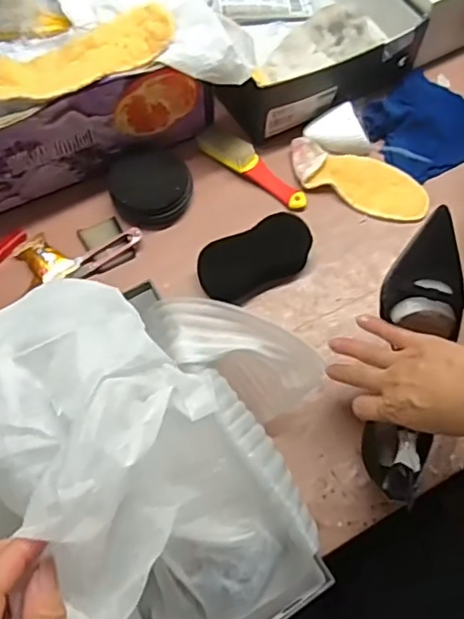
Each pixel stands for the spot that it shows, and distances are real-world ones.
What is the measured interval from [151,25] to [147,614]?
54.6 cm

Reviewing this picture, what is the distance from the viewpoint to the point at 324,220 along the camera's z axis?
0.679 m

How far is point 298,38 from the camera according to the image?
0.749m

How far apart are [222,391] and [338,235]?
0.270 m

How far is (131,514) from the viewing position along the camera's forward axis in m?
0.382

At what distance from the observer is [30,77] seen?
1.900 feet

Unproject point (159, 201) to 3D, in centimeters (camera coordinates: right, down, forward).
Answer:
(-8.0, -12.3, 65.6)

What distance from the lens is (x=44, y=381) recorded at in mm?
384

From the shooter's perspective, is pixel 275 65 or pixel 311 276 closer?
pixel 311 276

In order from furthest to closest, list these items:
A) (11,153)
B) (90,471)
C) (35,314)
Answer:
(11,153)
(35,314)
(90,471)

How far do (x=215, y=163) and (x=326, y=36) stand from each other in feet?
0.775

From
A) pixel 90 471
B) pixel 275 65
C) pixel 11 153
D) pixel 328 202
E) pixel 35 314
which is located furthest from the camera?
pixel 275 65

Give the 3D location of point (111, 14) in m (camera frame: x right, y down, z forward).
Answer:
(-0.127, -0.312, 0.605)

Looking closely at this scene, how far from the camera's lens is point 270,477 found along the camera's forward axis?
464mm

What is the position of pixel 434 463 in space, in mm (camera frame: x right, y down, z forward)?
(197, 148, 558)

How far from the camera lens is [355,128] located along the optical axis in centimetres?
70.1

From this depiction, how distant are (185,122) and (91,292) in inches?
14.02

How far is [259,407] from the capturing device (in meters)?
0.553

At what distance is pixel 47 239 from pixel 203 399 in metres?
0.368

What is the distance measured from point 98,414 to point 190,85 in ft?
1.454

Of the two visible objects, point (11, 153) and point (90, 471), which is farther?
point (11, 153)

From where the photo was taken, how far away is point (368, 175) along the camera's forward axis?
27.20 inches

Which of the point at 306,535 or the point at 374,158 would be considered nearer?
the point at 306,535
